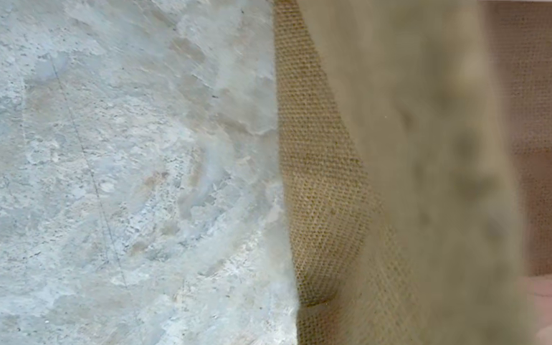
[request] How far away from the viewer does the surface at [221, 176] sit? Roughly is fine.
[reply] 27 centimeters
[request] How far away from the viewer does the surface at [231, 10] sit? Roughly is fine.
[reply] 26 centimeters
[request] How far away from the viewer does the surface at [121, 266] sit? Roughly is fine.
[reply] 27 centimeters
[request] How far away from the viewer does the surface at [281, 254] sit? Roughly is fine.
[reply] 27 centimeters
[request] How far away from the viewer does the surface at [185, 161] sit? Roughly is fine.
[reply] 27 centimeters
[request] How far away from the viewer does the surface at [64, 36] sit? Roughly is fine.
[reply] 26 centimeters
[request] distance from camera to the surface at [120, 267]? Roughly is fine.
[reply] 27 centimeters
